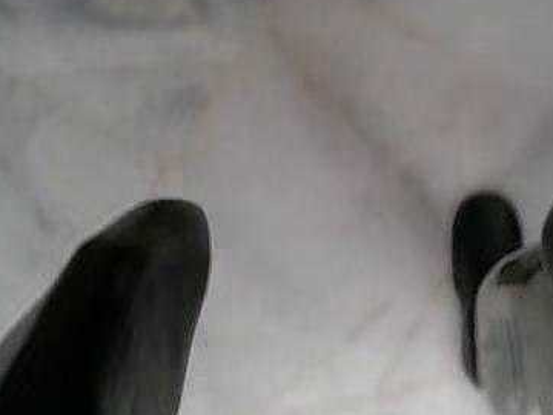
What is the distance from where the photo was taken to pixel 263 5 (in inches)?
25.45

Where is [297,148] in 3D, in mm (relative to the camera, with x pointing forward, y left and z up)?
(650, -21, 63)

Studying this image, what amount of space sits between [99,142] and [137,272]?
64.8 centimetres

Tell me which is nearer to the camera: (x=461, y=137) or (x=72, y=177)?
(x=461, y=137)

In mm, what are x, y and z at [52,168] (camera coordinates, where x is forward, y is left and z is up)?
(700, 243, 44)

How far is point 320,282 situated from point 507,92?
10.71 inches

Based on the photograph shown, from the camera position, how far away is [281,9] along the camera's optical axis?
0.644m

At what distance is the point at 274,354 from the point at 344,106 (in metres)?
0.267

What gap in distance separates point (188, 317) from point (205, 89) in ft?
1.942

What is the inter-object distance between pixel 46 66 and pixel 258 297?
340 millimetres

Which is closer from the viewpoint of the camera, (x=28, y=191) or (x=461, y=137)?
(x=461, y=137)

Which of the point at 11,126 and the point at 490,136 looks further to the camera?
the point at 11,126

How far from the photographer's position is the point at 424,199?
0.628 metres

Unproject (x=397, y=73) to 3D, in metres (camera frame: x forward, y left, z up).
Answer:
(0.627, -0.123, 0.139)

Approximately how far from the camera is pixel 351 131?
2.095ft

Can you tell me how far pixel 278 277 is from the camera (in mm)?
658

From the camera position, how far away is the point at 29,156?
0.705m

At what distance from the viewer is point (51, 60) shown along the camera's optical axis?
0.695m

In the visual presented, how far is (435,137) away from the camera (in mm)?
623

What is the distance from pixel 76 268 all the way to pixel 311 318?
591mm

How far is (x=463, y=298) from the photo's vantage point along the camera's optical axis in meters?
0.623
